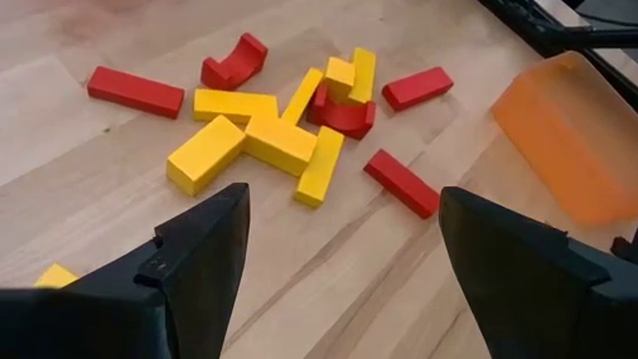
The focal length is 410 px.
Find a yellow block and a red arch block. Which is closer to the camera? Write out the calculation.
Yellow block: at (208, 151), depth ≈ 32.4 cm
Red arch block: at (225, 74), depth ≈ 37.7 cm
Compare the depths: 32.4 < 37.7
Closer: yellow block
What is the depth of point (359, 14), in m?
0.51
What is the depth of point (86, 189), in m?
0.31
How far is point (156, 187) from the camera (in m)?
0.33
